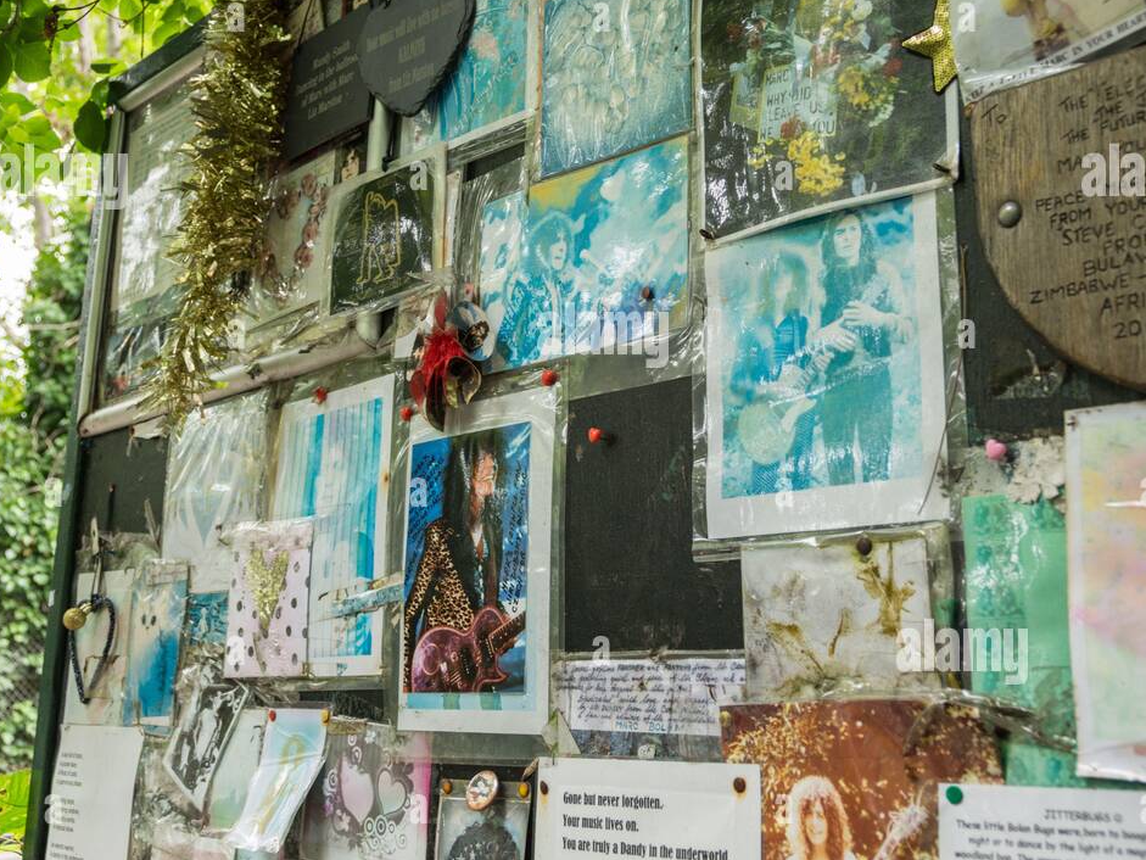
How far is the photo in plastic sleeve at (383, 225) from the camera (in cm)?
187.0
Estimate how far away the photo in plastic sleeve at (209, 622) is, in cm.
208.6
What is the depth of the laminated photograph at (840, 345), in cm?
127.7
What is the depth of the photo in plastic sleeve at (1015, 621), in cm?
108.1
